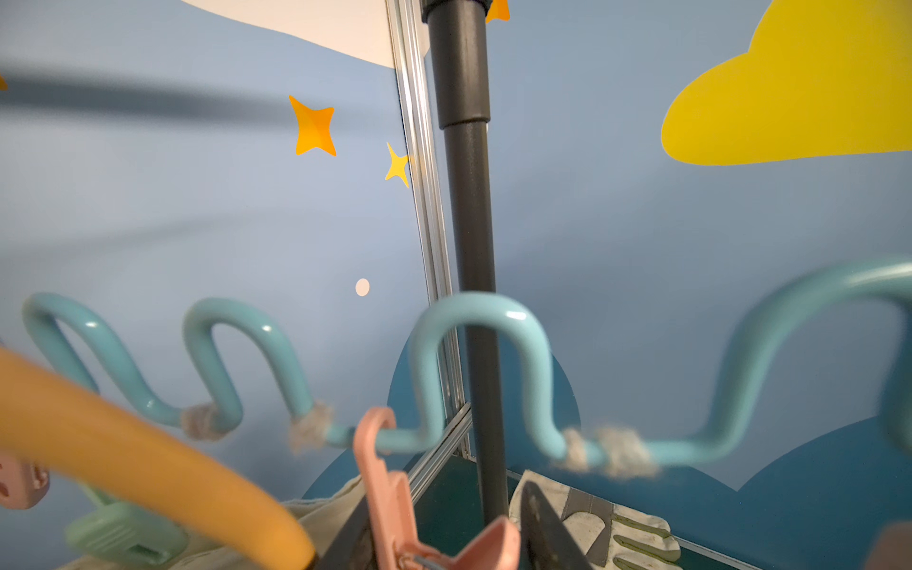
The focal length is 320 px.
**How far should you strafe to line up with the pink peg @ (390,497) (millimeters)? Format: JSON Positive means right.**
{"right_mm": -16}

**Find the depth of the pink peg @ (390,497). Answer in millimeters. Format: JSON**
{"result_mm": 86}

